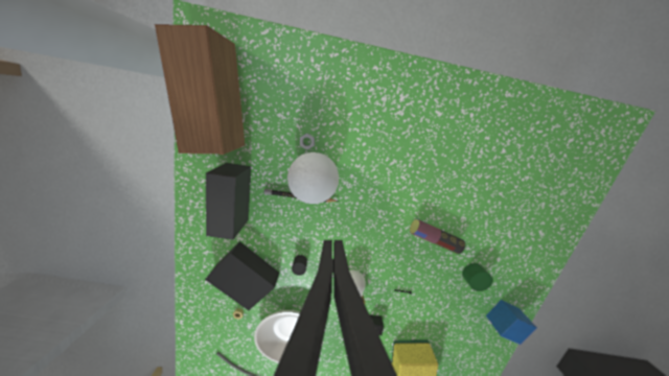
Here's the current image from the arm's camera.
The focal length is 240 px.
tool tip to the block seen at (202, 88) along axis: 11.1 cm
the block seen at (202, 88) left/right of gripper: left
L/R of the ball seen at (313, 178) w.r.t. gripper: left
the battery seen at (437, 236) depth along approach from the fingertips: 14.8 cm
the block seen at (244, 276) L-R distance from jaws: 11.2 cm left
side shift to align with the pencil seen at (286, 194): 5.5 cm left
